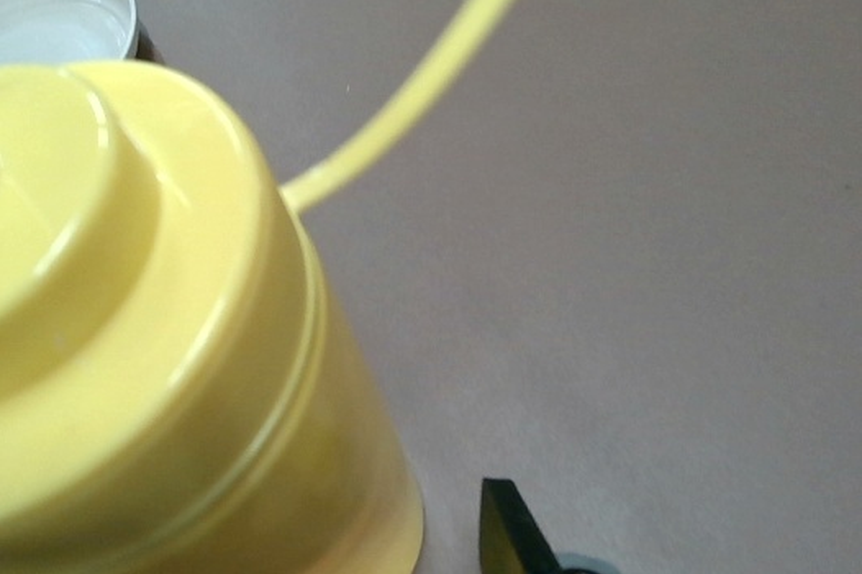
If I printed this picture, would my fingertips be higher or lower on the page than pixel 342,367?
Lower.
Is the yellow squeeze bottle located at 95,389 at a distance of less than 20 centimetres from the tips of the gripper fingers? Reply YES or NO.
YES.
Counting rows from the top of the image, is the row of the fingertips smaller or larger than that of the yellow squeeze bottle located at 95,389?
Larger.
